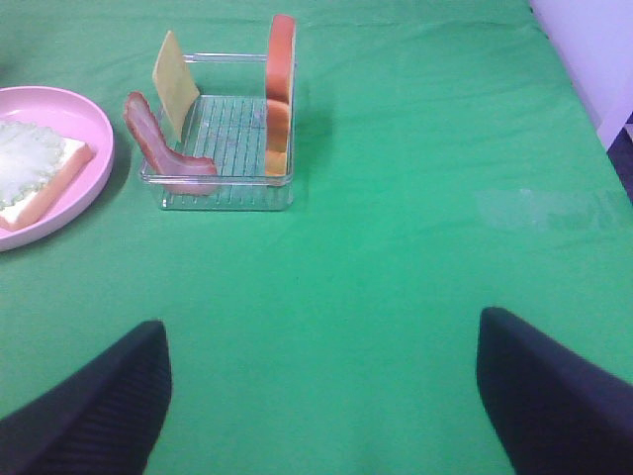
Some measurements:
closer one? the surface at column 296, row 140 / the surface at column 525, row 249

the surface at column 525, row 249

The surface at column 132, row 279 is how far from the surface at column 467, row 56? Use centimetres.

47.7 cm

Compare the surface at column 132, row 279 with the surface at column 451, row 103: which one is closer to the camera?

the surface at column 132, row 279

Could you estimate how far the surface at column 271, row 305 is from the camera? Use centimetres.

39.4 cm

If you measured from the camera, would the surface at column 467, row 56 or the surface at column 318, row 245 be closer?

the surface at column 318, row 245

How far is the surface at column 451, row 103 away from the surface at column 271, row 305? Use centimetres.

32.5 cm

